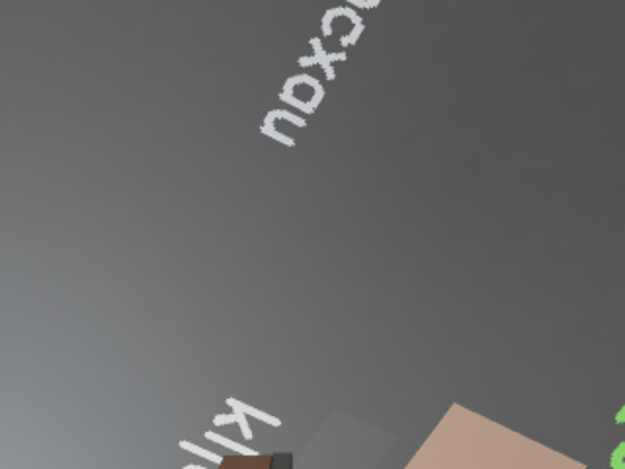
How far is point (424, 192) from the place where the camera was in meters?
0.145

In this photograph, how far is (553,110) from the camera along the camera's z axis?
138 millimetres

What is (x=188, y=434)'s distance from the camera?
16.7 centimetres

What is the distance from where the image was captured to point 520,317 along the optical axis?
0.153 metres
